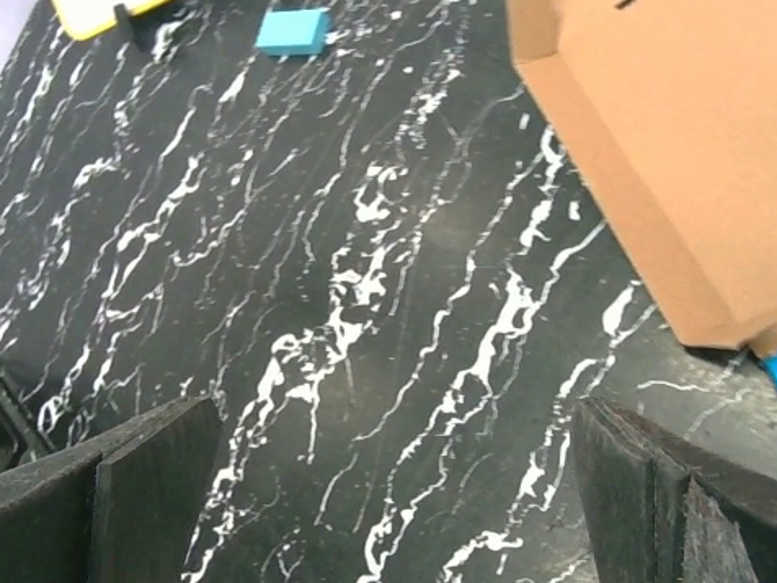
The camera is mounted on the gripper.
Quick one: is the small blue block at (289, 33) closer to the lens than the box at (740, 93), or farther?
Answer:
Farther.
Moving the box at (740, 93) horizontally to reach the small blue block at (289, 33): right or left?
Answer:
Left.
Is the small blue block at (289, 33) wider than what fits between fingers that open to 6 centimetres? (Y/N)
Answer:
N.
